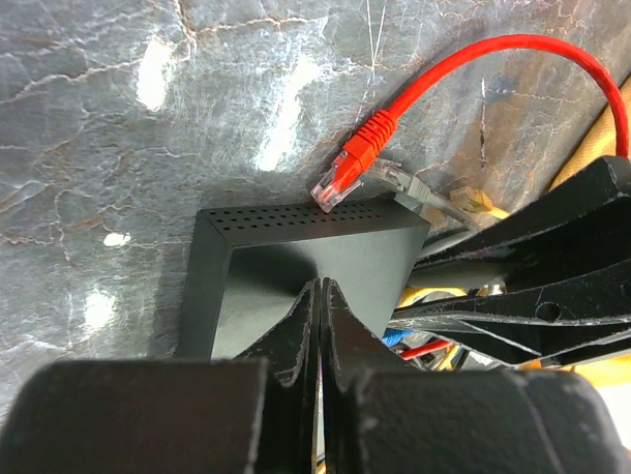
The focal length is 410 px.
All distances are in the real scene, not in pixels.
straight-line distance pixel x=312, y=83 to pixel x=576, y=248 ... 5.6in
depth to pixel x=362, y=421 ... 1.3in
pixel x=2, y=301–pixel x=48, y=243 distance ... 0.8in
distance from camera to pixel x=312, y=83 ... 5.3in
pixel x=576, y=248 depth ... 7.2in
